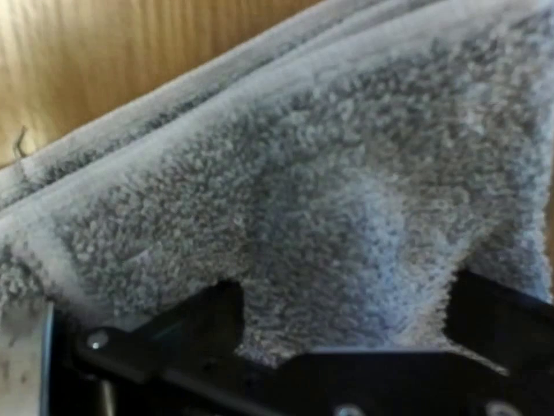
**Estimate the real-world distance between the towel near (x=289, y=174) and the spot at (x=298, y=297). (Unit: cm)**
4.1

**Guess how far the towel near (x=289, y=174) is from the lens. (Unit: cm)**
12.4

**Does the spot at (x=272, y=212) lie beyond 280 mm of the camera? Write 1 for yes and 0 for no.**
0

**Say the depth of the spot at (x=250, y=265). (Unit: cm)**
13.4

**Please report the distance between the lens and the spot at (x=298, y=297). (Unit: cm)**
13.8

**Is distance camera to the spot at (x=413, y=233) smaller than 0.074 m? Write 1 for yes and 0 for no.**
0

